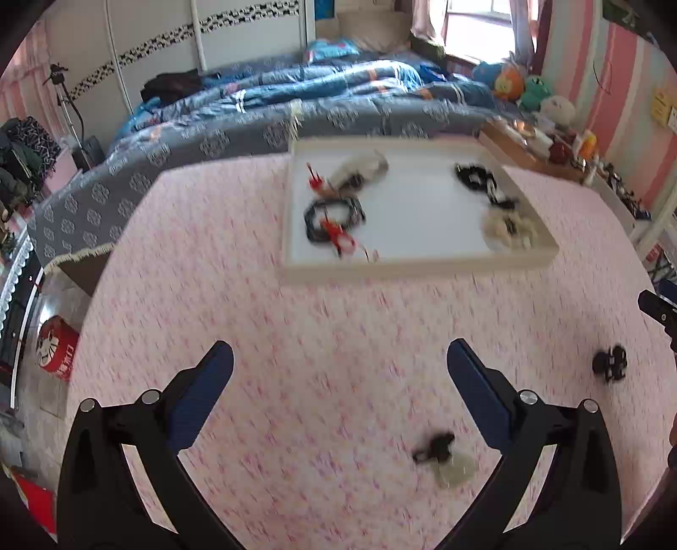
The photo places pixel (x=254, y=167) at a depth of 38 centimeters.
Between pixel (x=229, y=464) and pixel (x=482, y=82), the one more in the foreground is pixel (x=229, y=464).
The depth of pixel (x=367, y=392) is 19 centimeters.
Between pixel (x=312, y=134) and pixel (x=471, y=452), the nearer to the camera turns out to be pixel (x=471, y=452).
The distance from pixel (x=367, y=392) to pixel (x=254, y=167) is 36 centimeters.
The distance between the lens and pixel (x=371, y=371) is 20 centimeters.
